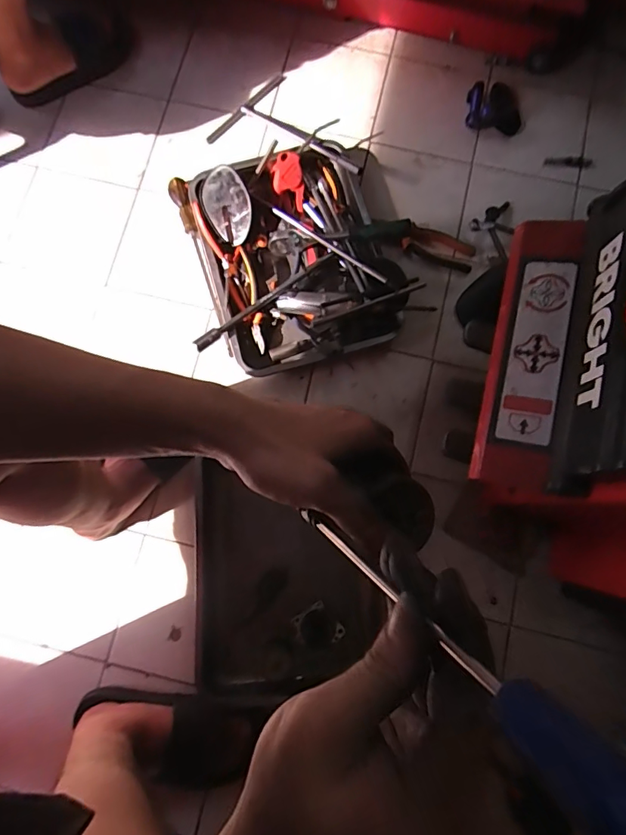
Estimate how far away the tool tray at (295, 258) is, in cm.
83.0
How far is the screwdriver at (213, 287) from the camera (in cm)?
84.0
